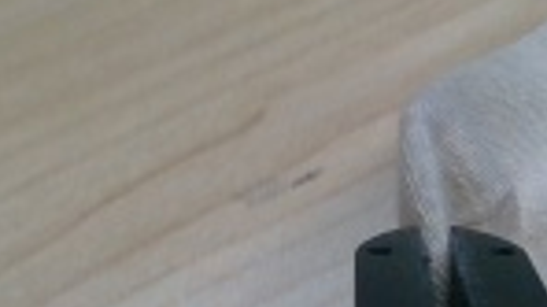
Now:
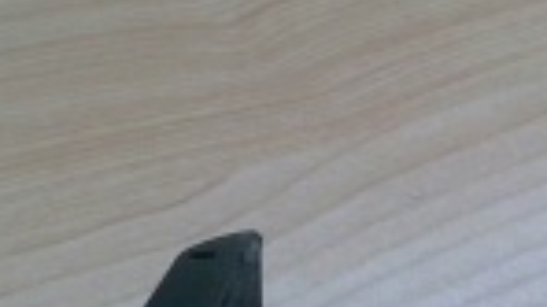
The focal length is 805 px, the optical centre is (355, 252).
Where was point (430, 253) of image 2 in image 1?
out of view
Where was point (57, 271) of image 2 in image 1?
out of view
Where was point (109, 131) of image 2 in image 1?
out of view
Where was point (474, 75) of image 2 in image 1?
out of view
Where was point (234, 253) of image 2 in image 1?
on the gripper
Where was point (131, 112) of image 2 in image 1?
out of view
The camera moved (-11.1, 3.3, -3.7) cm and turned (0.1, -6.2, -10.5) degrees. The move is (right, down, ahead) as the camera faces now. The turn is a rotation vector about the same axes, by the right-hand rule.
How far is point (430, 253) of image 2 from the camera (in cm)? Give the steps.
In image 1: out of view, so can't triangulate
Estimated depth ≈ 16.7 cm
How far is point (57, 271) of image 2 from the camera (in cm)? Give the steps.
In image 1: out of view, so can't triangulate
Estimated depth ≈ 16.0 cm
